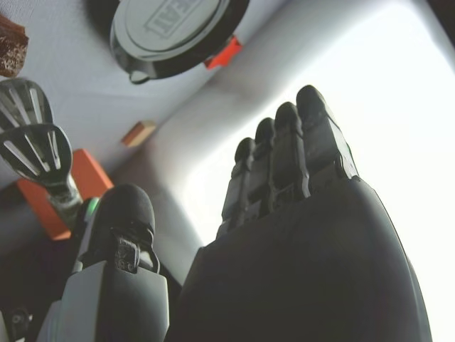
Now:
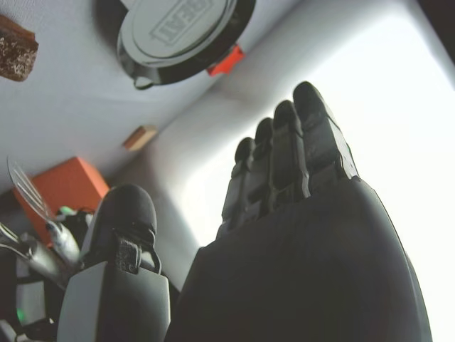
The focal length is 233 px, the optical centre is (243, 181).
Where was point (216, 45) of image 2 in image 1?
[212, 37]
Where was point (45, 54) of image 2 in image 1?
[36, 49]
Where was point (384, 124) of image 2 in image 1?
[386, 115]
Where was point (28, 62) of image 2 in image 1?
[18, 57]
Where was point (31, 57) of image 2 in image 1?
[21, 52]
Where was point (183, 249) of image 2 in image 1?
[186, 246]
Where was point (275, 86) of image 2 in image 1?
[274, 78]
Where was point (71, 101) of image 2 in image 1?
[66, 97]
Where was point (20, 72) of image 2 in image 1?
[10, 67]
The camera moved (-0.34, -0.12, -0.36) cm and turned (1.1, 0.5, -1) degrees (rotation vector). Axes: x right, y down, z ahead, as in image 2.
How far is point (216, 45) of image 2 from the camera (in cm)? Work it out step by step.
Match in image 1: (212, 37)
Lens distortion: small
Corrected for the turn = (212, 37) rotated by (-1.1, -0.5, 1) degrees = (213, 42)
Shift in x = 213 - 216 = -3 px, too small to triangulate
Estimated depth ≈ 30.5 cm
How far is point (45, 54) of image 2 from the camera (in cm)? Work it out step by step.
Match in image 1: (36, 49)
Lens distortion: too large to triangulate
Estimated depth ≈ 18.9 cm
